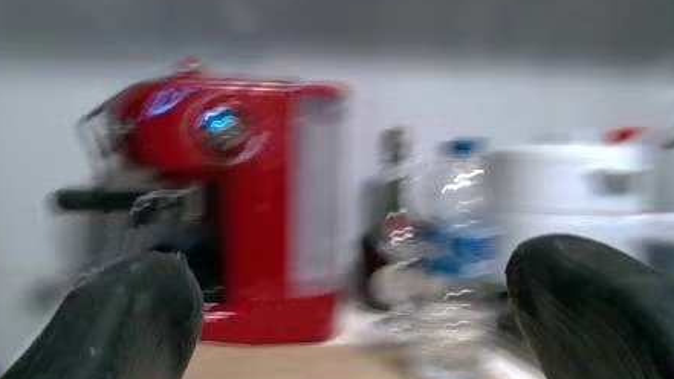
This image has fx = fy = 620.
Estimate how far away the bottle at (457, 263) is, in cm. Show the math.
Real size ≈ 5.5 cm
Endpoints: (424, 259), (491, 267)
Apparent size = √((491 - 424)² + (267 - 259)²) = 67 px
Distance = focal length × real size / apparent size = 620 × 5.5 / 67 = 50.9 cm
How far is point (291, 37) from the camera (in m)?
0.856
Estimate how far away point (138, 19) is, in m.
0.834
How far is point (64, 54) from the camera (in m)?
0.825
